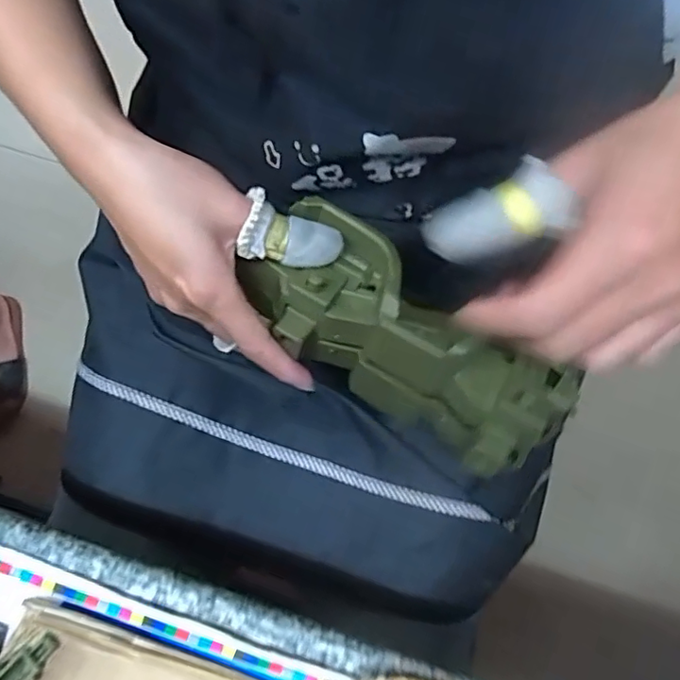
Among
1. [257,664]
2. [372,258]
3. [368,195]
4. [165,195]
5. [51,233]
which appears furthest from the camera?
[51,233]

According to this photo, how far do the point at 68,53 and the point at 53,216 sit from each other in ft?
5.504

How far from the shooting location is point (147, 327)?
37.8 cm

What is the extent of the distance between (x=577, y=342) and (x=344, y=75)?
14.4 cm

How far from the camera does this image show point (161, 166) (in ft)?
0.852

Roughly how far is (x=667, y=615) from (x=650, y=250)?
2.768 ft

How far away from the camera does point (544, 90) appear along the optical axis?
23.0 cm

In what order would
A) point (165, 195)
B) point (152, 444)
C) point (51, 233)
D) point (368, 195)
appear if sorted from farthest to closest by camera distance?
point (51, 233) → point (152, 444) → point (368, 195) → point (165, 195)

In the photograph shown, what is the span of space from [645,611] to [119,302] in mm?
857

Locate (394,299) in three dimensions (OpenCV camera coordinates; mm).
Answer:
(26, -19, 277)

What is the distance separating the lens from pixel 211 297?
26.7cm

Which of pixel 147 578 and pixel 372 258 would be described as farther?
pixel 372 258

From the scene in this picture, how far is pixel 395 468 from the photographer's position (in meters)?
0.376

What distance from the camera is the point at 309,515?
37.8cm

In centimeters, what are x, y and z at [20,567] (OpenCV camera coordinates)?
(-13.3, 9.5, 24.2)

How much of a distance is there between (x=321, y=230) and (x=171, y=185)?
0.241ft

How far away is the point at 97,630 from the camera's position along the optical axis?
22.7 centimetres

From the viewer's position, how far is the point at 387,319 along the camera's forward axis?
0.276 metres

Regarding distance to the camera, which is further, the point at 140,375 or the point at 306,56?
the point at 140,375

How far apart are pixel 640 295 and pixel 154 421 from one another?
0.295m

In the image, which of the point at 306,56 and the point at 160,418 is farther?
the point at 160,418

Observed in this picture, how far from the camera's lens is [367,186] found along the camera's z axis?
0.327 metres

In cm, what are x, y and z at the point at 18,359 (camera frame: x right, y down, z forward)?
(-54.5, 3.3, 98.5)
